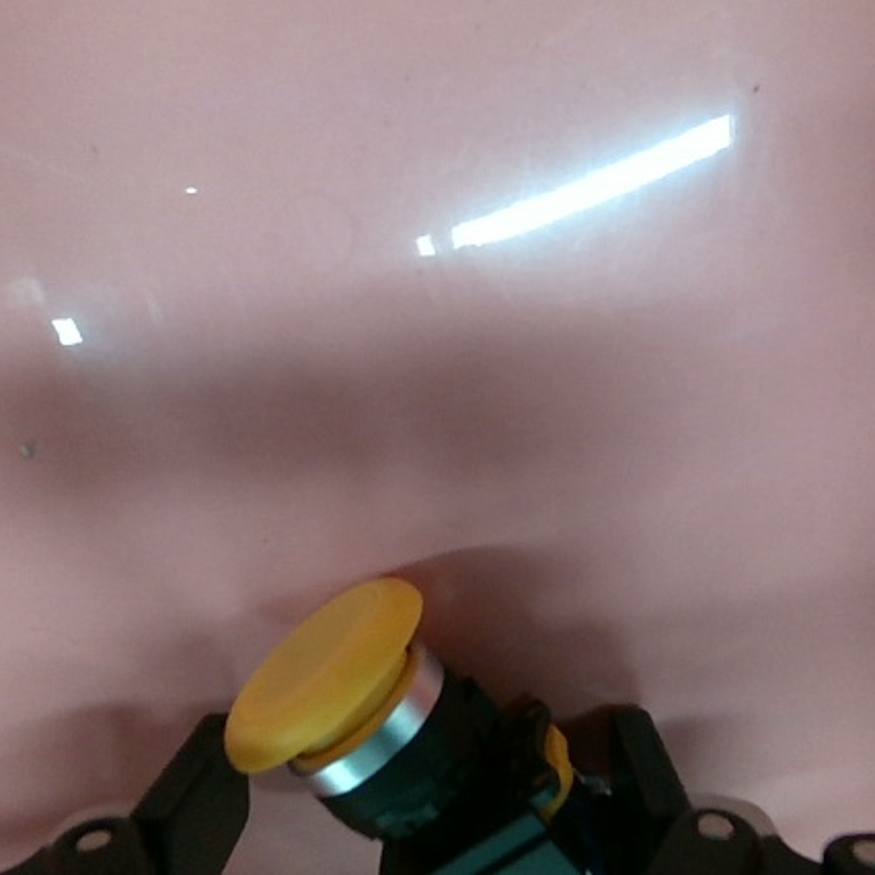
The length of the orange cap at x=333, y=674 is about 1.6 in.
